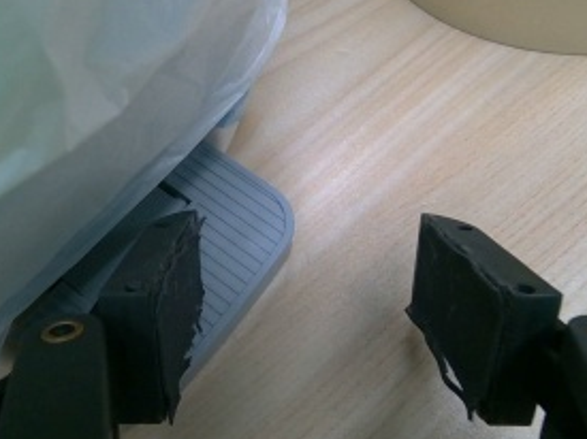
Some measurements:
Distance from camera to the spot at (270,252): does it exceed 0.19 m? No
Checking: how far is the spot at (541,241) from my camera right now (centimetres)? 12.4 cm
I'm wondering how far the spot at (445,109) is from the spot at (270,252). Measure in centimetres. 7.6 cm
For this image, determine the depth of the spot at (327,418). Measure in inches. 4.2 in
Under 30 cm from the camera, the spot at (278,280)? Yes
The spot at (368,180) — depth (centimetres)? 13.7 cm
